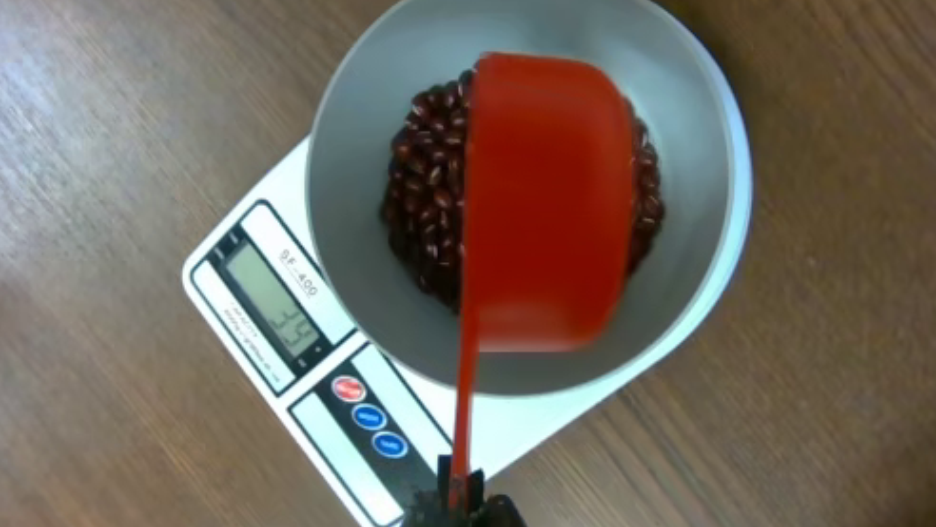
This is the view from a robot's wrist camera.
After exchanging the two side halves of this picture, would the right half contain the display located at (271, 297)?
A: no
B: yes
Answer: B: yes
Pushing it toward the image centre, which direction does the display go: right or left?
A: right
B: left
Answer: A: right
